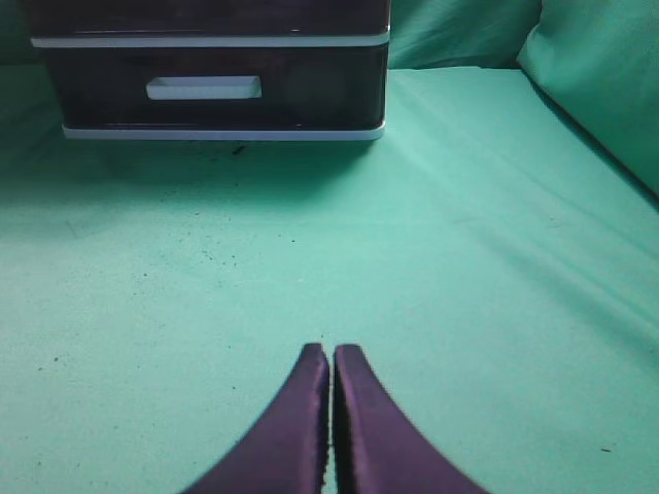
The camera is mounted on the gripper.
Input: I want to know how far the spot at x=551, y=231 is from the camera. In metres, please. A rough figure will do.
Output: ~0.38 metres.
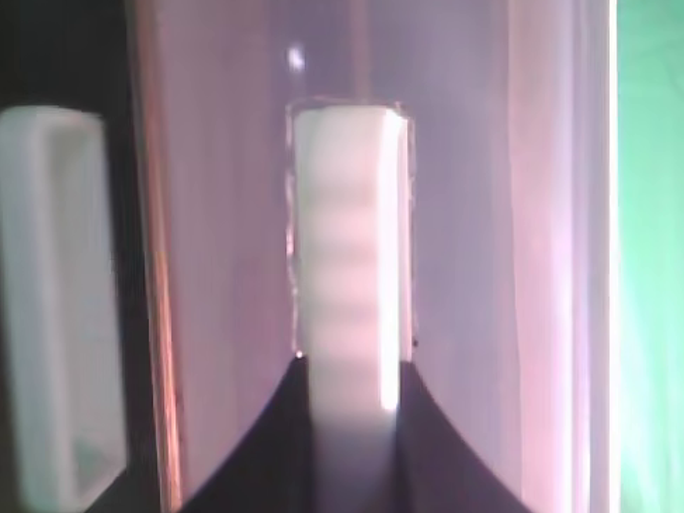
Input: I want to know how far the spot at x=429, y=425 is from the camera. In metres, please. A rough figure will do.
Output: ~0.09 metres.
